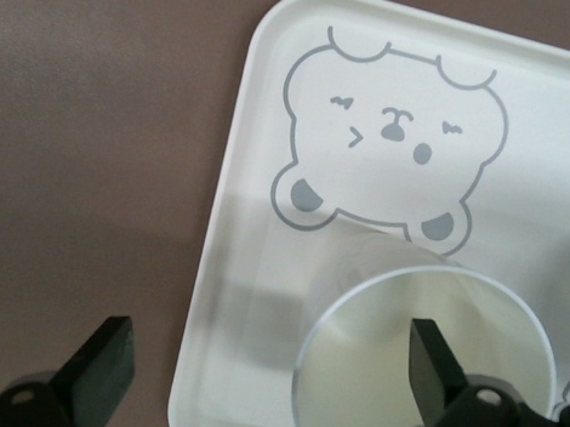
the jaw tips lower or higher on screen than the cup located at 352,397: higher
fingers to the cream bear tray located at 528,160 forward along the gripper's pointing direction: 5.6 centimeters
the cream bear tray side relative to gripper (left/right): right
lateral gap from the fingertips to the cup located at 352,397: right: 3.1 centimeters
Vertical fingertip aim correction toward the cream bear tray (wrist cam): up
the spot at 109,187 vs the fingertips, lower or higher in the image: higher
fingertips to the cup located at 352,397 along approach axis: 1.9 centimeters
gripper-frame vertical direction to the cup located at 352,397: down
